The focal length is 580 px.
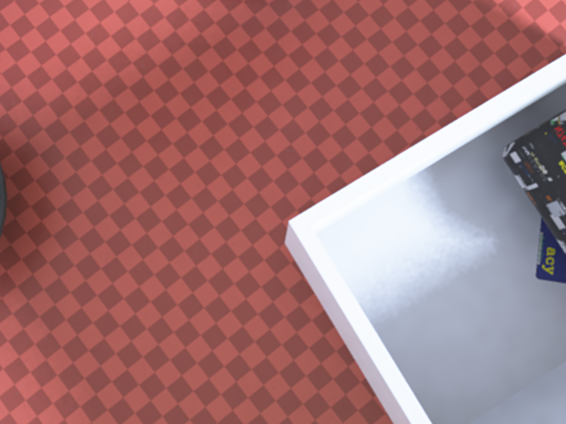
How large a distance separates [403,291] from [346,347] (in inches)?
2.49

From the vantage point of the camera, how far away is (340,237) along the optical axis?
1.523 feet

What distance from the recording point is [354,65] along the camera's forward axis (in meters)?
0.48

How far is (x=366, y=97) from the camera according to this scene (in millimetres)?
479

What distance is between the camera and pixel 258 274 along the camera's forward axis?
46.4 centimetres

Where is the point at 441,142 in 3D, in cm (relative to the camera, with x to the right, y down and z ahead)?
(6.9, -3.1, 25.1)

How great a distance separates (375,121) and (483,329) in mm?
188

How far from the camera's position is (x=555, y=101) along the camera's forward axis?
476 millimetres

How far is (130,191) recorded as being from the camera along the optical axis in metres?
0.47

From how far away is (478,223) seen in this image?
0.47 meters

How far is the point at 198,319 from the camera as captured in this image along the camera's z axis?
1.510ft

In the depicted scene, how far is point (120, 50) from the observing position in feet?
1.58

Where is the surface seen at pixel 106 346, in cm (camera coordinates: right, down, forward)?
(-14.0, 10.6, 45.8)

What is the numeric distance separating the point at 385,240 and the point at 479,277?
80 millimetres

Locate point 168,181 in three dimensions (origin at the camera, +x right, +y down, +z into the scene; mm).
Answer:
(-94, -25, 471)
